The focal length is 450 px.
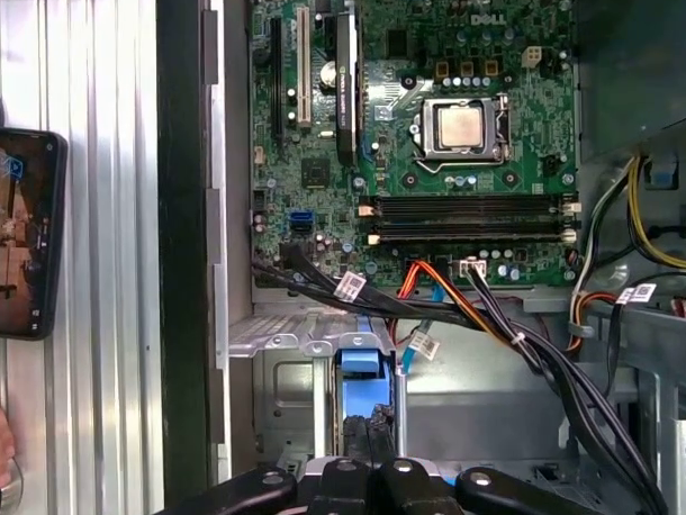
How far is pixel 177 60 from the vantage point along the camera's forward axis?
0.595 ft

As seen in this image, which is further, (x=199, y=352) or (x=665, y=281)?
(x=665, y=281)

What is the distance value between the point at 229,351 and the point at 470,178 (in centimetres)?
21.9

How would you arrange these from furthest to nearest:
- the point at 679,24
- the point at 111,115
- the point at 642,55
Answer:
the point at 111,115 > the point at 642,55 > the point at 679,24

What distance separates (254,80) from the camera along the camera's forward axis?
338 millimetres

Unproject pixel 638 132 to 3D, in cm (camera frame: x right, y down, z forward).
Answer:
(18.3, -7.8, 27.5)

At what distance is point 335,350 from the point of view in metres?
0.199

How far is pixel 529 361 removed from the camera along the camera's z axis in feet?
0.908

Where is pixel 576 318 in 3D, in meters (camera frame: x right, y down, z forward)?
(0.164, 0.043, 0.312)

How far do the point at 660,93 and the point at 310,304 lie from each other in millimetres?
261

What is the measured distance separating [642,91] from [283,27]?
24.9cm

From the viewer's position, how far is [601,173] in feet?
1.129

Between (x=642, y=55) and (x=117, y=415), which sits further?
(x=117, y=415)

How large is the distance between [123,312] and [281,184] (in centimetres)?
16.6

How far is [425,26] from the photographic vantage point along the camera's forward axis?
0.337 m

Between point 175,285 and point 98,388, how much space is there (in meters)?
0.242

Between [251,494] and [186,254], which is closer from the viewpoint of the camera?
[251,494]

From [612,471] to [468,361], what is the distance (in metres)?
0.135

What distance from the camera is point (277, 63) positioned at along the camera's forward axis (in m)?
0.335

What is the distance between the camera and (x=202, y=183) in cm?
18.2

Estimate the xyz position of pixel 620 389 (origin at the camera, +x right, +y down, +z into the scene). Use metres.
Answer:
(0.214, 0.102, 0.340)

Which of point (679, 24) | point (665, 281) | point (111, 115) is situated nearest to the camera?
point (679, 24)

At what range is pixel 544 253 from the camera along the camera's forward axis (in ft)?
1.099
